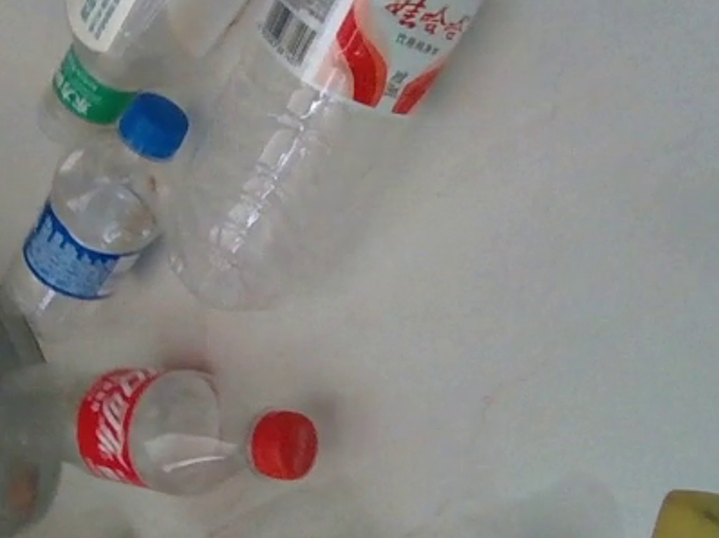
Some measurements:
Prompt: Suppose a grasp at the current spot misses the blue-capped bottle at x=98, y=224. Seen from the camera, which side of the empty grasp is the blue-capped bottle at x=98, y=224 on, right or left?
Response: Left

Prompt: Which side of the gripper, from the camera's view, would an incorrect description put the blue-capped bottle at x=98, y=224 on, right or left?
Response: Right

